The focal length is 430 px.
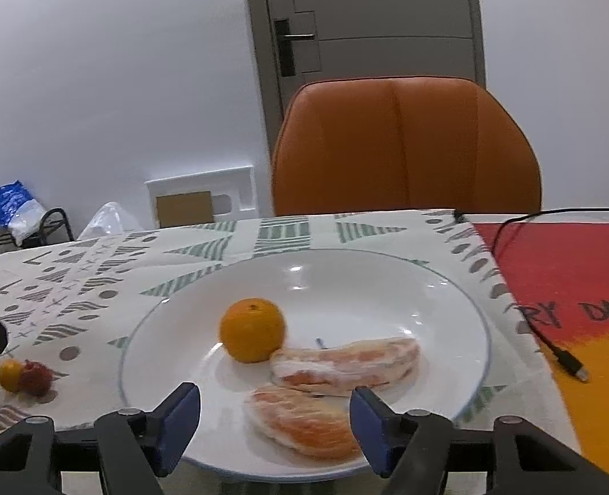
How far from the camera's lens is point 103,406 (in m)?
0.24

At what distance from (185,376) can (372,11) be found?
1610 mm

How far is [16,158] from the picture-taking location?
1.72 meters

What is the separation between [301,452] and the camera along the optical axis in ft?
0.61

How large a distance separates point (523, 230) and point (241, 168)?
1396 mm

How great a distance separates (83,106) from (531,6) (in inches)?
69.94

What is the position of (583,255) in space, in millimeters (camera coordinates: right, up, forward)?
(294, 0, 379)

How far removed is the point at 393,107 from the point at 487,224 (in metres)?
0.37

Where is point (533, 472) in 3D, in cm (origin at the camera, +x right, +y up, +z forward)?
(4.2, -3.9, 6.0)

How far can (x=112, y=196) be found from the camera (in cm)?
179.0

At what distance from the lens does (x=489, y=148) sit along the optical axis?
706 millimetres

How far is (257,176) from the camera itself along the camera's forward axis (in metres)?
1.74

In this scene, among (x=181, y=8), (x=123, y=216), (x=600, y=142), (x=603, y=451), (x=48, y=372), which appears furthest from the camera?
(x=123, y=216)

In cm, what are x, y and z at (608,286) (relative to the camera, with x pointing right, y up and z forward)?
(28.3, -2.7, 32.0)

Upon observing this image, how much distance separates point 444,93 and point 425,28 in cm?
96.0

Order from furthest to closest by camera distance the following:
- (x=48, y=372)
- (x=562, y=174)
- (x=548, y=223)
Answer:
(x=562, y=174), (x=548, y=223), (x=48, y=372)

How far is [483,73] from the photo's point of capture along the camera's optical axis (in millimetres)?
1521

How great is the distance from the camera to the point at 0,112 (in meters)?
1.63

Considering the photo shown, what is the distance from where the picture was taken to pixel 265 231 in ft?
1.58

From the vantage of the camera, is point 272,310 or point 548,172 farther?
point 548,172

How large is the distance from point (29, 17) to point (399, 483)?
7.167 feet

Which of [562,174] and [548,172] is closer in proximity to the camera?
[562,174]

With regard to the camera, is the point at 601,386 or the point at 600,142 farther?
the point at 600,142
